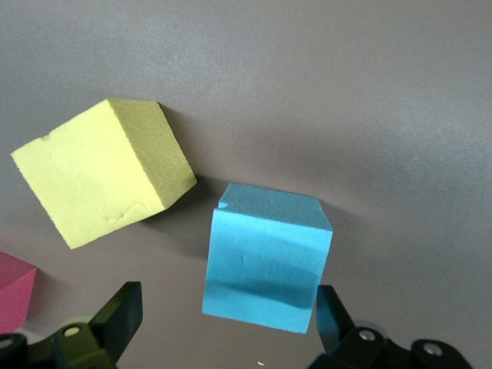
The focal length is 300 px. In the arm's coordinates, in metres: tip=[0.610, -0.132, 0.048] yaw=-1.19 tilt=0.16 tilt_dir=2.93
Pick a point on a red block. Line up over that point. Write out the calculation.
Red block: pixel (18, 273)
Going straight down, the gripper lands at: (229, 300)
Gap right in the image ≈ -0.172 m
Gap up in the image ≈ -0.014 m (measured in the arm's xy plane; from this camera angle, the point appears above the landing spot)
Image right, in the arm's axes = (cos(yaw), sin(yaw)) = (cos(-1.19), sin(-1.19)) = (0.372, -0.928)
Image up, in the arm's axes = (-sin(yaw), cos(yaw)) = (0.928, 0.372)
Move = gap right * image right + gap up * image up = -0.172 * (0.372, -0.928) + (-0.014) * (0.928, 0.372) = (-0.077, 0.154) m
New position = tip + move = (0.610, -0.132) + (-0.077, 0.154) = (0.533, 0.022) m
Length of the move = sqrt((-0.077)^2 + 0.154^2) = 0.172 m
Lined up before moving (within 0.02 m)? 0.172 >= 0.02, so no
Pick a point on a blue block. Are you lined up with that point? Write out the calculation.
Blue block: pixel (270, 237)
Going straight down, the gripper lands at: (229, 300)
Gap right in the image ≈ 0.023 m
Gap up in the image ≈ 0.039 m
Image right, in the arm's axes = (cos(yaw), sin(yaw)) = (cos(-1.19), sin(-1.19)) = (0.372, -0.928)
Image up, in the arm's axes = (-sin(yaw), cos(yaw)) = (0.928, 0.372)
Move = gap right * image right + gap up * image up = 0.023 * (0.372, -0.928) + 0.039 * (0.928, 0.372) = (0.045, -0.007) m
New position = tip + move = (0.610, -0.132) + (0.045, -0.007) = (0.655, -0.139) m
Length of the move = sqrt(0.045^2 + (-0.007)^2) = 0.046 m
Lined up (within 0.02 m)? 0.046 >= 0.02, so no
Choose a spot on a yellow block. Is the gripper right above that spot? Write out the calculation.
Yellow block: pixel (111, 168)
Going straight down, the gripper lands at: (229, 300)
Gap right in the image ≈ -0.056 m
Gap up in the image ≈ 0.074 m
Image right, in the arm's axes = (cos(yaw), sin(yaw)) = (cos(-1.19), sin(-1.19)) = (0.372, -0.928)
Image up, in the arm's axes = (-sin(yaw), cos(yaw)) = (0.928, 0.372)
Move = gap right * image right + gap up * image up = -0.056 * (0.372, -0.928) + 0.074 * (0.928, 0.372) = (0.048, 0.079) m
New position = tip + move = (0.610, -0.132) + (0.048, 0.079) = (0.658, -0.053) m
Length of the move = sqrt(0.048^2 + 0.079^2) = 0.092 m
Lined up (within 0.02 m)? 0.092 >= 0.02, so no
